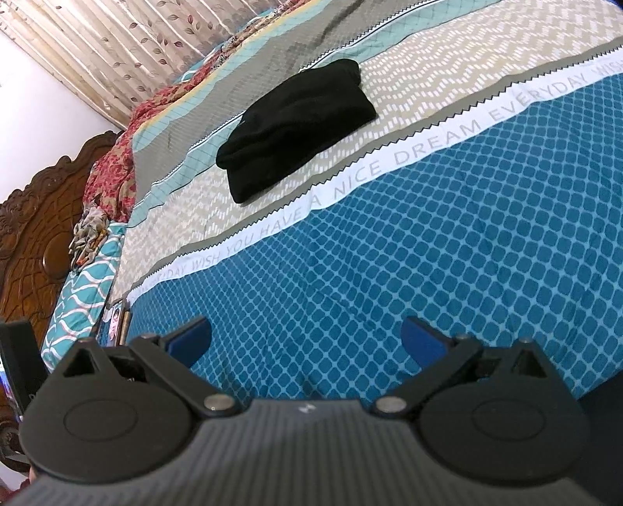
### Depth-wise, the spot at column 131, row 361 or the spot at column 442, row 84: which comes first? Reply in plain English.
Between the spot at column 442, row 84 and the spot at column 131, row 361, the nearer to the camera turns out to be the spot at column 131, row 361.

### Distance from camera to the spot at column 260, row 387: does it exceed 0.09 m? Write 1 for yes and 0 for no.
1

### Of the two, the spot at column 241, row 348 and the spot at column 58, row 246, which one is farther back? Reply in plain English.
Between the spot at column 241, row 348 and the spot at column 58, row 246, the one lying at greater depth is the spot at column 58, row 246.

### How much farther into the scene does the spot at column 166, row 164 lie than the spot at column 151, row 321? Reply in plain English.
Along the optical axis, the spot at column 166, row 164 is offset behind the spot at column 151, row 321 by 0.341 m.

### Between the spot at column 58, row 246 and the spot at column 241, row 348, what's the distance? Reply in plain English.
The spot at column 58, row 246 and the spot at column 241, row 348 are 1.179 m apart.

